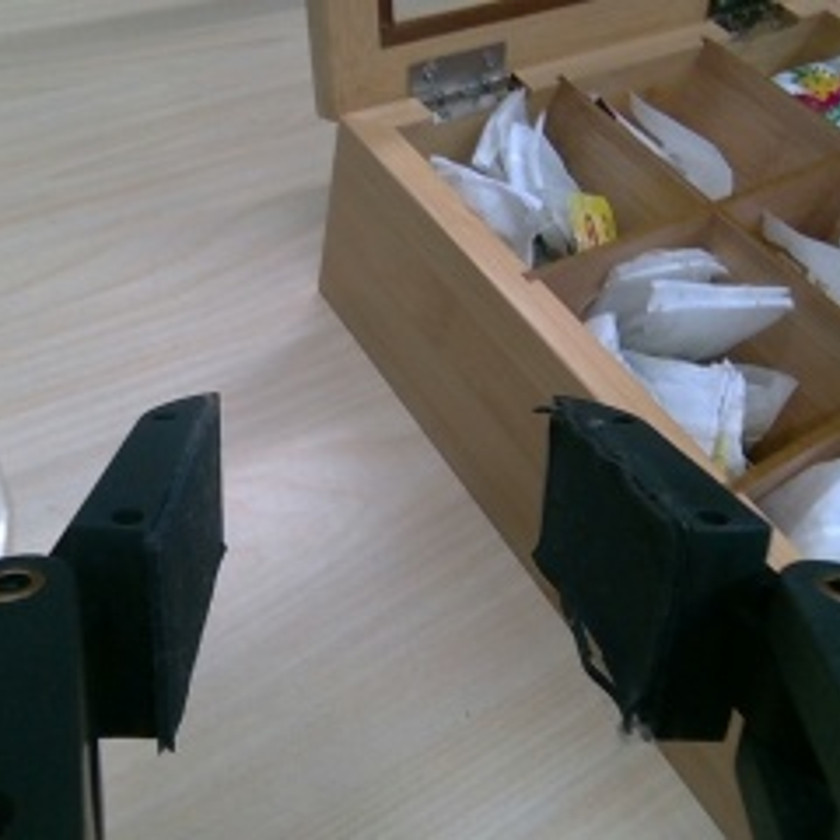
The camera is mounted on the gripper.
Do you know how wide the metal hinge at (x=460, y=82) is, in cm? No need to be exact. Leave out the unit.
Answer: 2
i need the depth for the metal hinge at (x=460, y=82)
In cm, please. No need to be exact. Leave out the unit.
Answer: 24
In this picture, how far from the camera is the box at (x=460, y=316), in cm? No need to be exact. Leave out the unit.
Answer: 21
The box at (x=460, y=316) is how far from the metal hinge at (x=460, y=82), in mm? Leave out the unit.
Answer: 87
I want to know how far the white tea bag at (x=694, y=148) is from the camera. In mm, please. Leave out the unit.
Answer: 256
